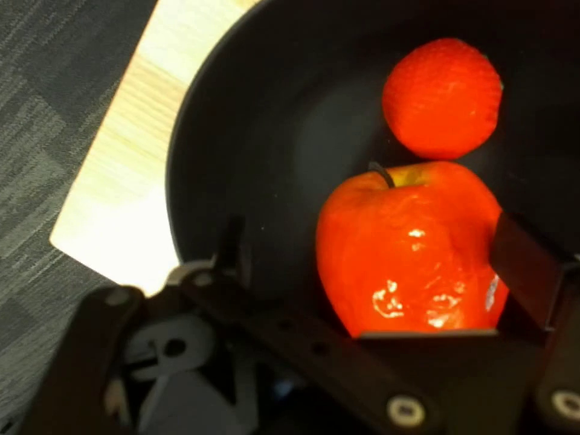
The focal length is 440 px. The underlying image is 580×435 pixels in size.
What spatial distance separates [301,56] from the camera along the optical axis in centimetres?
17.2

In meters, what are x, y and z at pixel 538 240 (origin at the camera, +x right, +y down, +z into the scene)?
(0.074, 0.007, 0.130)

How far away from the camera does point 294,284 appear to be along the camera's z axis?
0.219m

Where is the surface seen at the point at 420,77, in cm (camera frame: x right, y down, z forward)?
(4.8, -5.1, 16.1)

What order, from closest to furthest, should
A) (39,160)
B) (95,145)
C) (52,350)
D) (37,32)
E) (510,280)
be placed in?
(510,280) < (95,145) < (37,32) < (39,160) < (52,350)

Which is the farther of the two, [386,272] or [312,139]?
[312,139]

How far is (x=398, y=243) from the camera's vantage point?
154mm

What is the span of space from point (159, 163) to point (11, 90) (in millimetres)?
1148

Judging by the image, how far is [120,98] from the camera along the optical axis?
21.7 cm

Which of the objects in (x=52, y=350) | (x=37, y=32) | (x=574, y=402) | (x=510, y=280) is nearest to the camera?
(x=574, y=402)

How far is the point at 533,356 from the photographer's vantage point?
0.086 meters

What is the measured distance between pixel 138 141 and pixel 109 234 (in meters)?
0.059

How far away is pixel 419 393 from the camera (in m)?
0.069

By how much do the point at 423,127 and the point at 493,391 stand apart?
0.110m

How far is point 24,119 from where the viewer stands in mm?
1168

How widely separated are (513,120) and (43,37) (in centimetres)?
119.0

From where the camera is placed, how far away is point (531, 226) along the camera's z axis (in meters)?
0.140

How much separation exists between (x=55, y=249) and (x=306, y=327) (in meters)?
1.408

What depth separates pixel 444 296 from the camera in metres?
0.150

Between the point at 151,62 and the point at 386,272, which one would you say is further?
the point at 151,62

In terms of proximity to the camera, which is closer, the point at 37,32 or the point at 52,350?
the point at 37,32

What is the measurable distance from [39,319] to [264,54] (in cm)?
154.3

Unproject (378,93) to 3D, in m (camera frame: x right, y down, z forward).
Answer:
(0.039, -0.055, 0.196)
